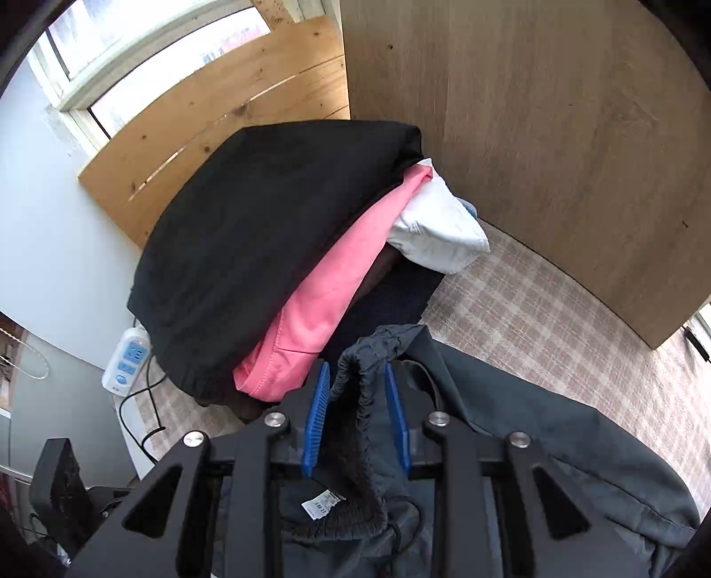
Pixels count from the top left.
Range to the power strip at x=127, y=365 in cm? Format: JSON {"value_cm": 29.4}
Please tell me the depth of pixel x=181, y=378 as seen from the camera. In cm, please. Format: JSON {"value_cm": 13.2}
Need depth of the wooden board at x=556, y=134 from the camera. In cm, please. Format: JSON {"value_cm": 18.0}
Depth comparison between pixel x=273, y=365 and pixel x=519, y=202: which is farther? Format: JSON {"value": "pixel x=519, y=202"}
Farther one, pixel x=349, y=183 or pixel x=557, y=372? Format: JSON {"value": "pixel x=557, y=372"}
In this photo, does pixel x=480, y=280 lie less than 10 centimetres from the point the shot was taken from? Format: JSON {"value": false}
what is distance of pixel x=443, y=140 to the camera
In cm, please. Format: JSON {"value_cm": 29.6}
